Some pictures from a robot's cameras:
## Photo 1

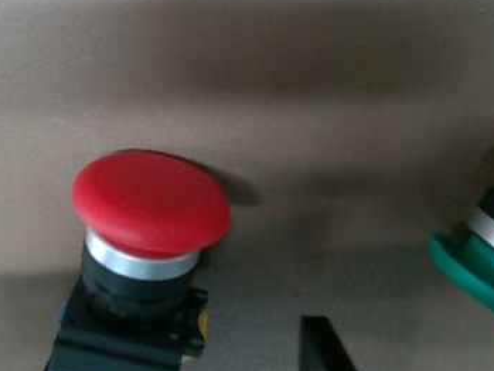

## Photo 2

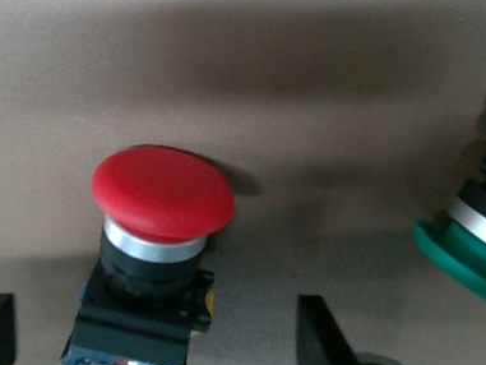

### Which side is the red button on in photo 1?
left

